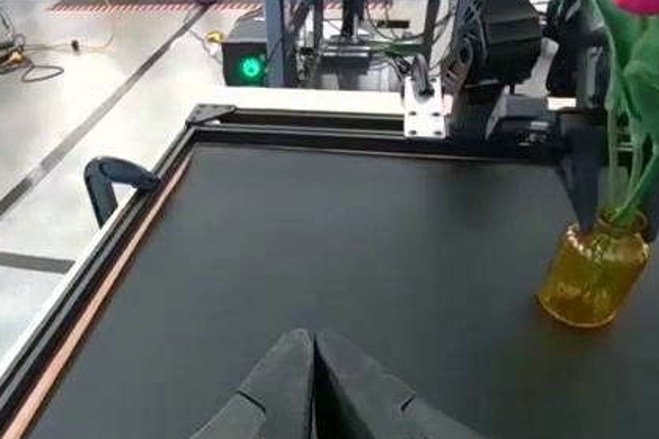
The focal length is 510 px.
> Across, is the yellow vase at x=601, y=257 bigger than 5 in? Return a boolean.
false
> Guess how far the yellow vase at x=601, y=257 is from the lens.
38.0 cm
